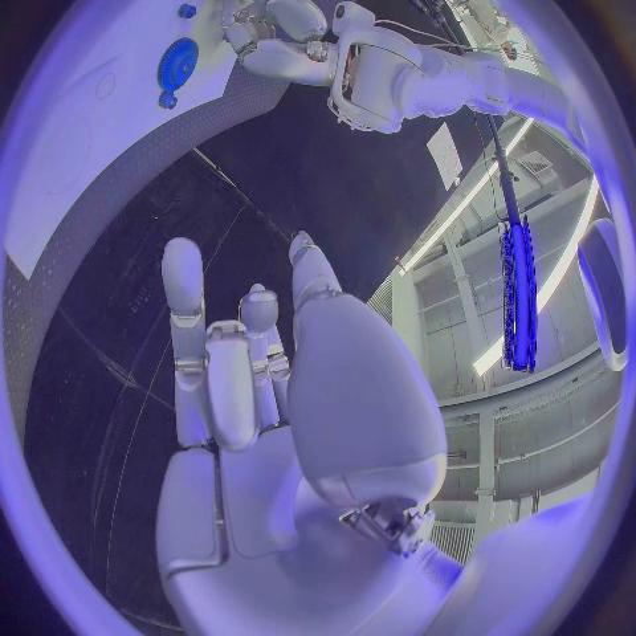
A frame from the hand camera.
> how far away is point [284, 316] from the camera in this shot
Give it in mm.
The camera is 894 mm from point [284, 316].
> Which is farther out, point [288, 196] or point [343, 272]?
Point [343, 272] is deeper.
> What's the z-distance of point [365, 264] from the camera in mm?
The camera is 1150 mm from point [365, 264].
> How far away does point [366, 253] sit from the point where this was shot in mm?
Approximately 1111 mm.
